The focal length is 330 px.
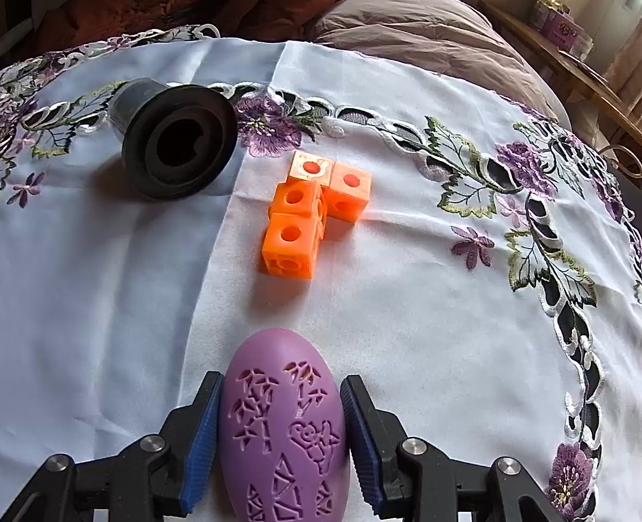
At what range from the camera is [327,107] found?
0.20m

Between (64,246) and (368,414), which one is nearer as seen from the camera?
(368,414)

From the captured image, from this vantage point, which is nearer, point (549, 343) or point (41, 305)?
point (41, 305)

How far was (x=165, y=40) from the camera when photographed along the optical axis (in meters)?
0.24

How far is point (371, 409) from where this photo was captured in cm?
9.1

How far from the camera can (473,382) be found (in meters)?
0.13

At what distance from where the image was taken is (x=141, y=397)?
9.9 centimetres

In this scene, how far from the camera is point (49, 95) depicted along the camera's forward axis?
0.18 m

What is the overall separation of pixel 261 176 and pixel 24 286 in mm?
131

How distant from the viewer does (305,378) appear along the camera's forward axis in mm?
94

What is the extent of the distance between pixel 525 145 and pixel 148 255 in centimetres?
29.1

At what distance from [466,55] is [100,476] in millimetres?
481

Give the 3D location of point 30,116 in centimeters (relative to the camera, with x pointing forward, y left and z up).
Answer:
(16.5, 22.2, 12.6)

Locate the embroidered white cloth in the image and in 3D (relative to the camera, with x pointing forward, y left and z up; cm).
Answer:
(71, 297), at (11.1, 10.7, -1.3)

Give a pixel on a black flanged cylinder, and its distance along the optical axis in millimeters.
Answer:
[178, 141], 127 millimeters

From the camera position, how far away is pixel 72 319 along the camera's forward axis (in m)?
0.11

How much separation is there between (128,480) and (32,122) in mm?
260

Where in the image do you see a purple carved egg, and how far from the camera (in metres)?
[285, 436], 0.082 metres

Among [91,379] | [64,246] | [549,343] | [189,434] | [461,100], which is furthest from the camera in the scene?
[461,100]

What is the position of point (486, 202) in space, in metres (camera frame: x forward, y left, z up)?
(0.185, -0.103, 0.038)
